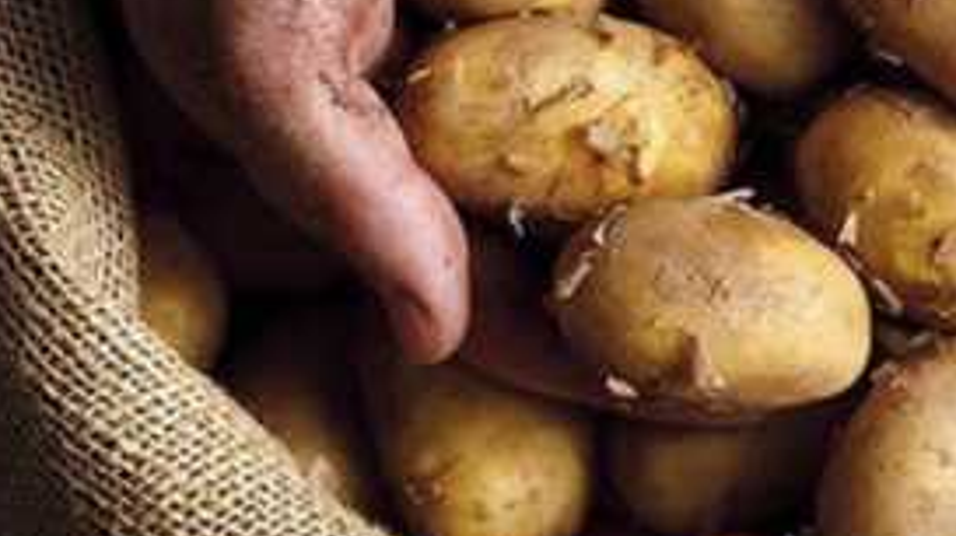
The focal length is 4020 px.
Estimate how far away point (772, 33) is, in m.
0.788
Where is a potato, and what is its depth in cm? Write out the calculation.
Position in the image: (565, 117)
Edge pixels: (397, 110), (737, 124)
Size in the image = sqrt((737 - 397)^2 + (124 - 110)^2) = 340 px
True size ≈ 6.4 cm
Depth = focal length * true size / size in the image = 4020 * 6.4 / 340 = 75.7 cm
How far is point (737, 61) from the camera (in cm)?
79.2
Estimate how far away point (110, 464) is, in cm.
73.0
